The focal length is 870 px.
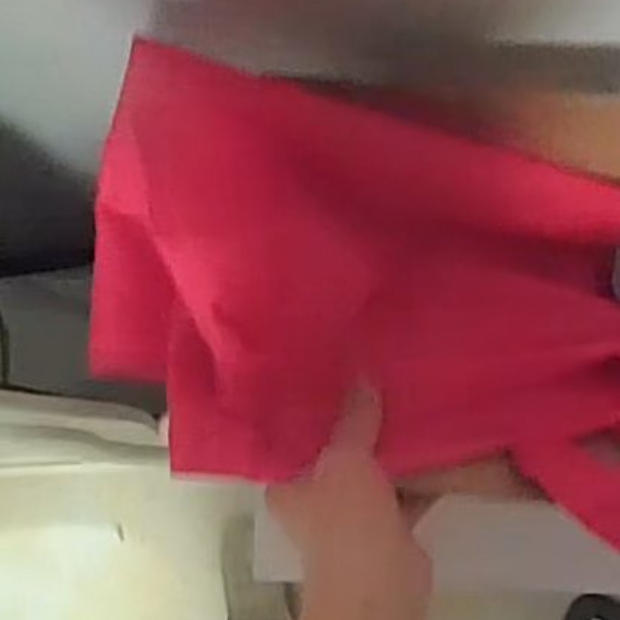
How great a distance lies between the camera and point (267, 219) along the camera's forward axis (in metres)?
0.41

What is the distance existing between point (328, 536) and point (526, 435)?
12.1 cm

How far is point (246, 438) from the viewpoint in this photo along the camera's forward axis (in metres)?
0.41

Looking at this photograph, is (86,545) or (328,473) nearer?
(328,473)

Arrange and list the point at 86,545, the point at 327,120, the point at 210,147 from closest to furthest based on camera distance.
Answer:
1. the point at 210,147
2. the point at 327,120
3. the point at 86,545

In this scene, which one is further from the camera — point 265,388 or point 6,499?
point 6,499

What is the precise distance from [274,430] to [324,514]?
5.6 cm

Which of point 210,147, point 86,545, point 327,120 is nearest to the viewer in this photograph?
point 210,147

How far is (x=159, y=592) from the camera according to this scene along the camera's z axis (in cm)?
113.6

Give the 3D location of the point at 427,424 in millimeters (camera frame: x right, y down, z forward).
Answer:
(61, 58, 437)

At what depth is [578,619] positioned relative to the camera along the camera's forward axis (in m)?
0.99

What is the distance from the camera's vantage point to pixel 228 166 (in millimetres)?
398

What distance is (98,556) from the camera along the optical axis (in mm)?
1148

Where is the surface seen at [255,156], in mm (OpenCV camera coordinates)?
(-24, -71, 406)

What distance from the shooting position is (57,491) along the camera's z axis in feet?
3.78

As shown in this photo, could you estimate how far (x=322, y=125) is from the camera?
42.8 cm

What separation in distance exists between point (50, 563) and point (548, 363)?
2.962ft

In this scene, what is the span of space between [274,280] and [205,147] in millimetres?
70

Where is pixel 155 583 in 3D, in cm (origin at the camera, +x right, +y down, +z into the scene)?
(-19.4, 35.0, 113.5)

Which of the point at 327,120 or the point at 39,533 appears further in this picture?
the point at 39,533

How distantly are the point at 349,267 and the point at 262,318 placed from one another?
5.6 cm

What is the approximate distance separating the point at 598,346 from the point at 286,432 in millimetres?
165

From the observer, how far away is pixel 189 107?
38.4cm
